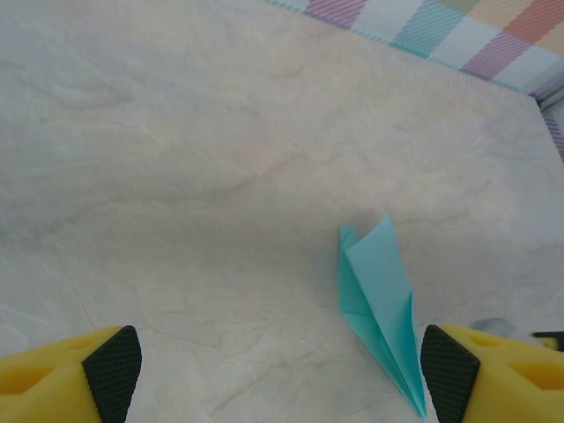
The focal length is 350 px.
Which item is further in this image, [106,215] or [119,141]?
[119,141]

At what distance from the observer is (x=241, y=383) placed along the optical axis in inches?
11.54

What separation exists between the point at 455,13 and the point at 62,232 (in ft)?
2.18

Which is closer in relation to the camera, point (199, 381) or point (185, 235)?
point (199, 381)

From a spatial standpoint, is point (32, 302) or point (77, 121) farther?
point (77, 121)

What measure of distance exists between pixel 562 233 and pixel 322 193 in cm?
45.7

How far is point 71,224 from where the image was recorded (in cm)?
29.3

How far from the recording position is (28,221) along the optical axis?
0.28 m

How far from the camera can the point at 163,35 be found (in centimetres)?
41.4

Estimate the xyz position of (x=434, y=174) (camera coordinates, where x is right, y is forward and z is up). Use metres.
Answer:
(0.232, 0.506, 0.057)

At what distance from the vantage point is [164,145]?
0.36m

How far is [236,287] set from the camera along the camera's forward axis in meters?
0.33

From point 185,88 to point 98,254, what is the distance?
0.21 m

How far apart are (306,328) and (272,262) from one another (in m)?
0.07

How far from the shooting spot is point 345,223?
1.328 feet

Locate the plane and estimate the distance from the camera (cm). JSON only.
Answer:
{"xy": [379, 300], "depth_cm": 36.5}

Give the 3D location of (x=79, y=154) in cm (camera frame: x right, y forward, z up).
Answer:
(-18.3, 31.9, 5.4)

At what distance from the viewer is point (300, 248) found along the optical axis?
0.37 meters
